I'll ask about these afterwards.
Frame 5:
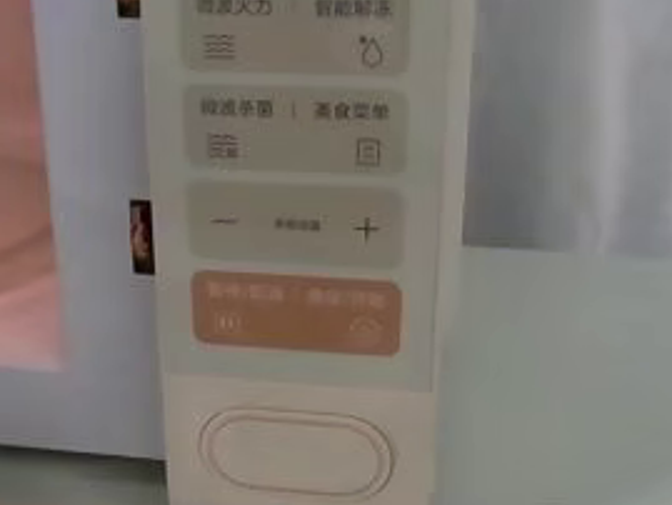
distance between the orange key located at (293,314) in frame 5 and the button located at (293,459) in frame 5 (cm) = 5
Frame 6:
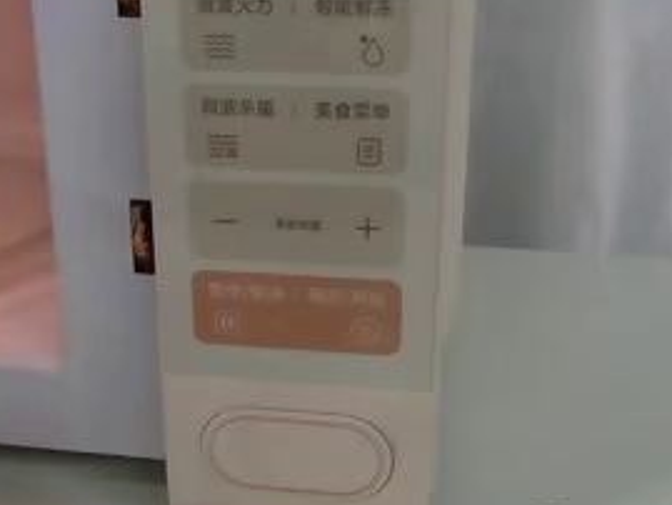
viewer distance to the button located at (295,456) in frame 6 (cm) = 29
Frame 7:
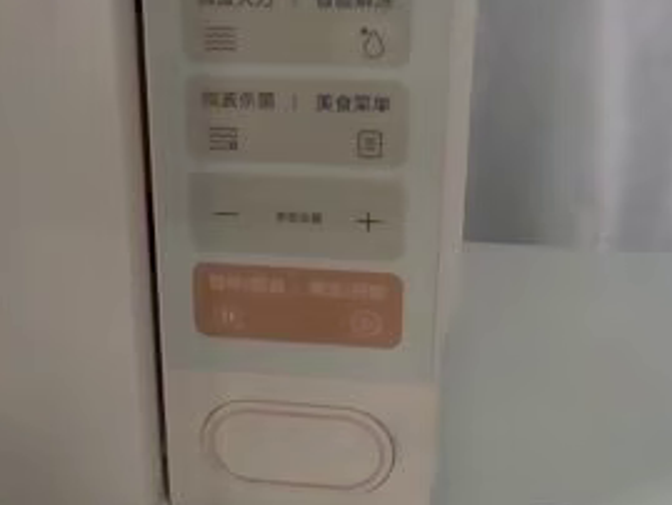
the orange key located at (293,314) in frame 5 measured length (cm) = 6
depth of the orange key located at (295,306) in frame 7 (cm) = 27
